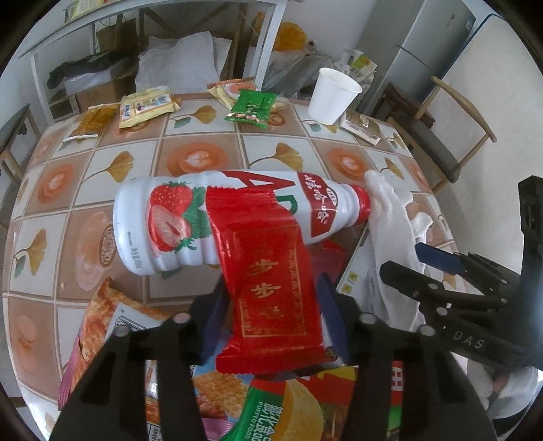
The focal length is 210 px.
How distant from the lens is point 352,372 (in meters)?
0.090

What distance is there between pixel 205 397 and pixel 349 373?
82 mm

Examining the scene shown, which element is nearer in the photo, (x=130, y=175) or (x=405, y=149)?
(x=130, y=175)

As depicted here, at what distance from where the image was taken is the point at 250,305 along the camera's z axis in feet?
0.329

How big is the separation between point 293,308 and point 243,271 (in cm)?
3.4

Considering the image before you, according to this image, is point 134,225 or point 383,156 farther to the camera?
point 383,156

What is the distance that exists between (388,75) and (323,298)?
168.7 centimetres

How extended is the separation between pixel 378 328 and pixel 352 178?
0.215 metres

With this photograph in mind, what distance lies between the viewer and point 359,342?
0.066 m

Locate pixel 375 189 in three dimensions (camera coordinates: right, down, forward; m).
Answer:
(0.097, -0.035, 0.176)

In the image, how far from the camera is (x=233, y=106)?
22.6cm

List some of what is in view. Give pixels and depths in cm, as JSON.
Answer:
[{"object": "red wrapper", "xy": [271, 281], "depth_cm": 10.9}]

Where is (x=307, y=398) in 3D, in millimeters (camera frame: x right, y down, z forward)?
(18, 85, 77)

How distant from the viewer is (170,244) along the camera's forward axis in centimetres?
10.0

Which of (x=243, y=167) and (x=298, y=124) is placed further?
(x=298, y=124)

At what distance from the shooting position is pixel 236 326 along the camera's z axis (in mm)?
93

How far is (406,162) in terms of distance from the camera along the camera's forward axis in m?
0.326

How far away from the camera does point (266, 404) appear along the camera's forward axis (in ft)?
0.245
